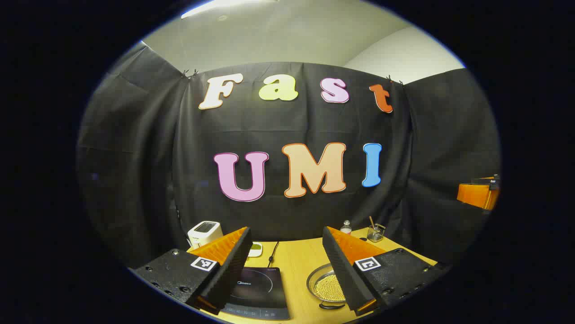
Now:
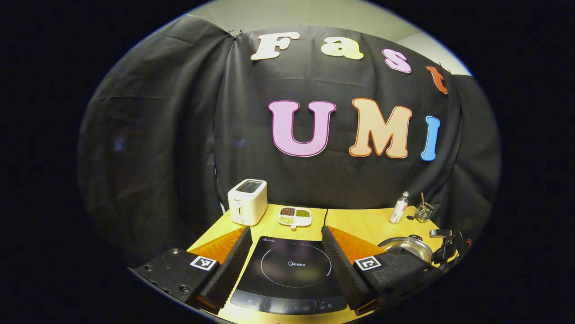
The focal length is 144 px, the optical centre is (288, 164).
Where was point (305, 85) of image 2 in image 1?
[243, 136]
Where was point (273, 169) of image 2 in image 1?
[224, 212]
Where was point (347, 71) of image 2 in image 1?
[280, 115]
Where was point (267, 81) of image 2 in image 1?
[212, 132]
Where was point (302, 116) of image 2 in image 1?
[241, 166]
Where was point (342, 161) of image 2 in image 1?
[281, 202]
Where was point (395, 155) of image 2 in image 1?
[332, 189]
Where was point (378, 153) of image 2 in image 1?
[313, 191]
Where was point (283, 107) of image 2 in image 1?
[225, 159]
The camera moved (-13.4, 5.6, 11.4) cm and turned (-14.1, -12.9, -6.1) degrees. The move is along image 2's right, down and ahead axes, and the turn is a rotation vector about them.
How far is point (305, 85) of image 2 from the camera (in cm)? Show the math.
In image 1: (243, 136)
Lens distortion: too large to triangulate
Depth: about 57.6 cm
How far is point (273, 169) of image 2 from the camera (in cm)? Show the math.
In image 1: (224, 212)
Lens distortion: too large to triangulate
Depth: about 71.3 cm
